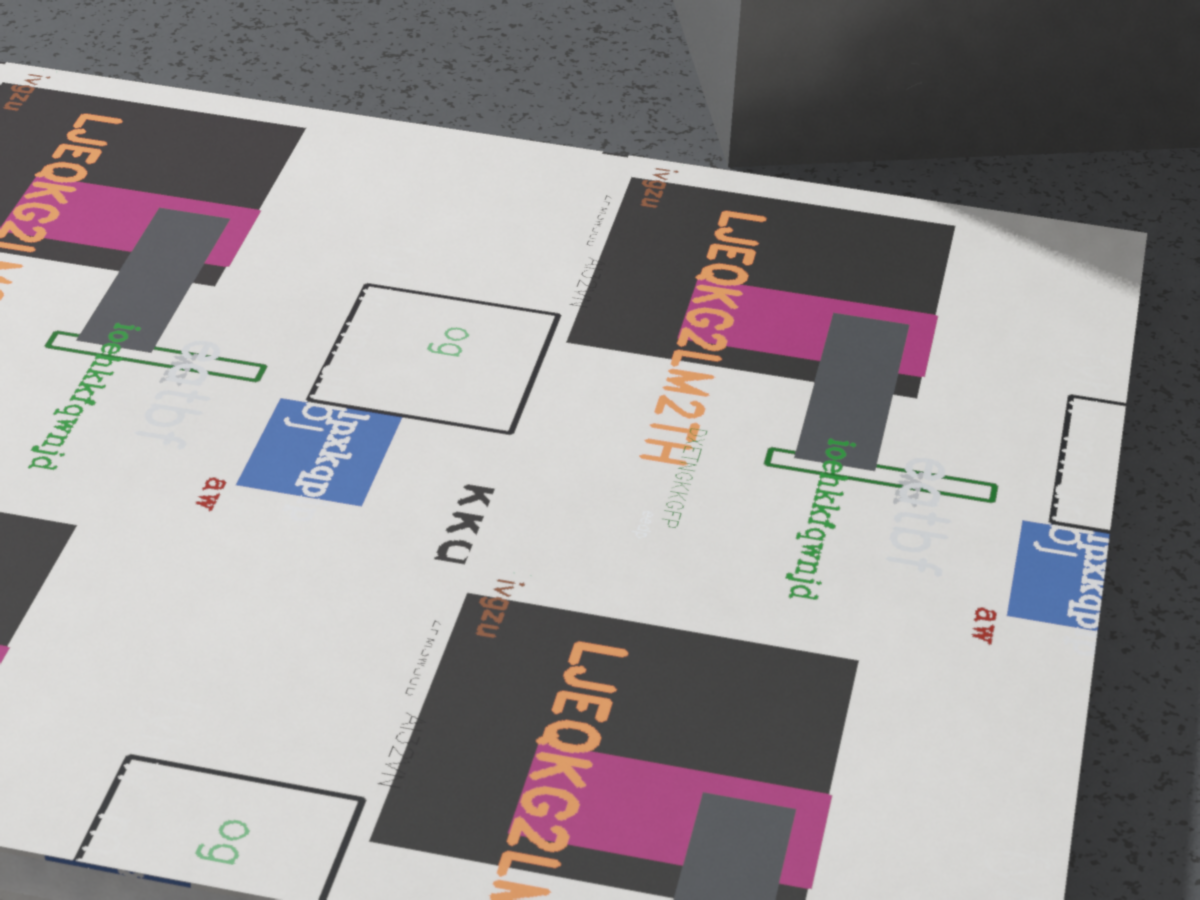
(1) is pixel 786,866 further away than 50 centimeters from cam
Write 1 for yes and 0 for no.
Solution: 0
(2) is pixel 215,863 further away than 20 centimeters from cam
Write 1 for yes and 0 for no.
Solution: 1
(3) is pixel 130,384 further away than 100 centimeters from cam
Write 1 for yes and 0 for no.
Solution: 0
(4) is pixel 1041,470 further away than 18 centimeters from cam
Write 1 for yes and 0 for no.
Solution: 1
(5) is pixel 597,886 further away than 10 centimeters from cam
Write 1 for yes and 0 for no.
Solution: 1
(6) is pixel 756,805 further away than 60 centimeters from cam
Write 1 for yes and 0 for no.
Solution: 0
